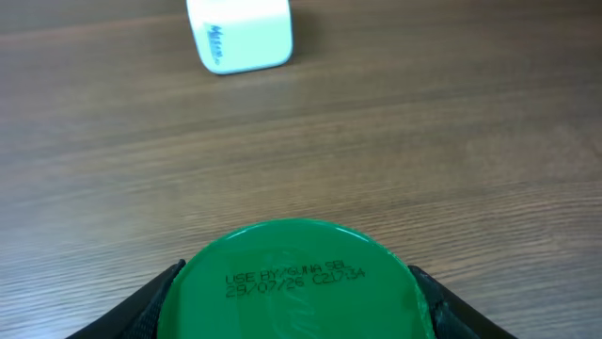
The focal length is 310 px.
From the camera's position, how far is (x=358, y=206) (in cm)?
20.6

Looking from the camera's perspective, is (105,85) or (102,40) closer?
(105,85)

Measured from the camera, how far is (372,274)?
0.264ft

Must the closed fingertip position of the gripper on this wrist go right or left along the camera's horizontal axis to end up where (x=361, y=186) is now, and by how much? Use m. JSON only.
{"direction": "right", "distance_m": 0.045}

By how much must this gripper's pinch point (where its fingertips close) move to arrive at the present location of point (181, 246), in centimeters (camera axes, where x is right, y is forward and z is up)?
(-7.4, 9.8, -1.4)

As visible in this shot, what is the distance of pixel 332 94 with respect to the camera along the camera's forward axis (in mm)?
284

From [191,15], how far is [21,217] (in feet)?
0.672

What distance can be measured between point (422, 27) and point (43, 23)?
480 millimetres

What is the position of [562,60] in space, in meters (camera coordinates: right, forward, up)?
(0.269, 0.308, 0.109)

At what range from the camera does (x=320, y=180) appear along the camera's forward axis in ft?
0.728

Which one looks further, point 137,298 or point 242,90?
point 242,90

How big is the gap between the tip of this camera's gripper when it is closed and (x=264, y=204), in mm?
118

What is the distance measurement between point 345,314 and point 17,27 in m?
0.529

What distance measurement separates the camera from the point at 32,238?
7.82 inches

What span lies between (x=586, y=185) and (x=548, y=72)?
0.141 metres

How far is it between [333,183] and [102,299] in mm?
159

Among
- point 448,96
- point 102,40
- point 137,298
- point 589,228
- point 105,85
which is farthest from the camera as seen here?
point 102,40

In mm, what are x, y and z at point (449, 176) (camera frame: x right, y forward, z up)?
(109, 220, -6)

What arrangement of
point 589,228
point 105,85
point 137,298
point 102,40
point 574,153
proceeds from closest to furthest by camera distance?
point 137,298 < point 589,228 < point 574,153 < point 105,85 < point 102,40

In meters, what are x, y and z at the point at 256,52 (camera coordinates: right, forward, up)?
(-0.040, 0.290, 0.111)

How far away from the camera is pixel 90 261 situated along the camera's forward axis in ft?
0.617

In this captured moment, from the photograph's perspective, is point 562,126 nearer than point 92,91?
Yes

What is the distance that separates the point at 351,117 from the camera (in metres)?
0.263

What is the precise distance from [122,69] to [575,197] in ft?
1.352

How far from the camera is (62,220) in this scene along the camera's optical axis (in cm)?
20.7

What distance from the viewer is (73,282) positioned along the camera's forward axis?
0.180 meters

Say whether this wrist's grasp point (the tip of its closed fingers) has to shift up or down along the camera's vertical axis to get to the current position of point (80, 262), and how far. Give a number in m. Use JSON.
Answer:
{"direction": "down", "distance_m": 0.023}
